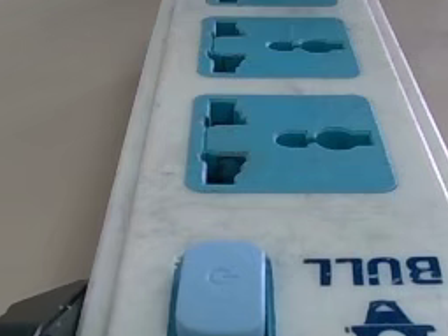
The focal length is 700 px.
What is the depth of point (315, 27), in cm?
16.6
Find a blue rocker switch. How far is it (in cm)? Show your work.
Pixel: (220, 312)
Endpoints: (174, 300), (267, 300)
Size in pixels = 267 - 174 = 93 px
Physical size ≈ 1.1 cm
Depth = focal length · physical size / size in pixels = 700 · 1.1 / 93 = 8.3 cm
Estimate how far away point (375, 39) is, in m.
0.161
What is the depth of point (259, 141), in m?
0.122
